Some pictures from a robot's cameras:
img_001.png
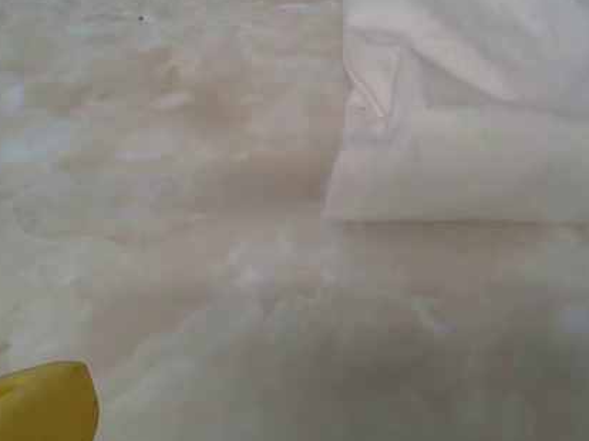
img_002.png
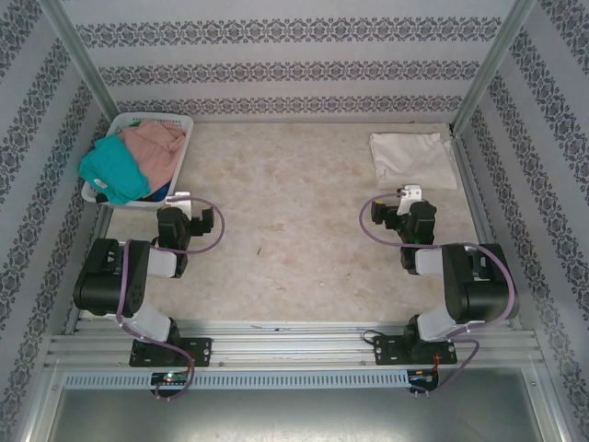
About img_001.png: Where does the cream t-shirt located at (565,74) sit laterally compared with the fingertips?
Approximately 86mm right.
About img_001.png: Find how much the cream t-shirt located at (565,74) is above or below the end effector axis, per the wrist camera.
9mm up relative to the gripper axis.
